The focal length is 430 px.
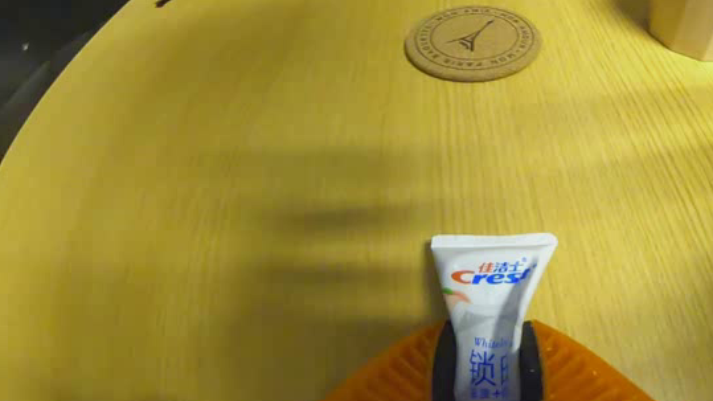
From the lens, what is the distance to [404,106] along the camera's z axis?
0.238m

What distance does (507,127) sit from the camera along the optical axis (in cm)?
21.2

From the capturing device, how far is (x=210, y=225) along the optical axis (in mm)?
221

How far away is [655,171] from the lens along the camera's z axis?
174 mm

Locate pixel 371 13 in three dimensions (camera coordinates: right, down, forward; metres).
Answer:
(0.004, -0.166, 0.309)

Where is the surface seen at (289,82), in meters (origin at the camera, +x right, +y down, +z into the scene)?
(-0.049, -0.087, 0.275)

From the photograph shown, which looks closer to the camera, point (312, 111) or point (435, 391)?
point (435, 391)

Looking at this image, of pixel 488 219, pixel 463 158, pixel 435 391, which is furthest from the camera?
pixel 463 158

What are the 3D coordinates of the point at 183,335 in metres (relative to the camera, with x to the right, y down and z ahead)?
(-0.090, 0.076, 0.189)

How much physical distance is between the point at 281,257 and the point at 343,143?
3.09 inches

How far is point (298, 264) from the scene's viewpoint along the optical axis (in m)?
0.197

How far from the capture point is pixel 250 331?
183 millimetres

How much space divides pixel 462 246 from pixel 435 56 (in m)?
0.159

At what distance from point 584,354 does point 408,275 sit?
0.086 m

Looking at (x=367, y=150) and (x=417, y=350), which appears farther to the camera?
(x=367, y=150)

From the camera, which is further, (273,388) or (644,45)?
(644,45)

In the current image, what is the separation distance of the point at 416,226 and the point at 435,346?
0.249ft

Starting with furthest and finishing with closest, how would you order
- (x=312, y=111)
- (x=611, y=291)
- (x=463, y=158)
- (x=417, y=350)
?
1. (x=312, y=111)
2. (x=463, y=158)
3. (x=611, y=291)
4. (x=417, y=350)

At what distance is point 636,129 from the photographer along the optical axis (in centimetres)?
19.1

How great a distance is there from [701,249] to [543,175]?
90 mm

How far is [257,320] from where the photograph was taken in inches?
7.29

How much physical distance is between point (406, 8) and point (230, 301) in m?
0.270

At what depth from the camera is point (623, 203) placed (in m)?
0.170
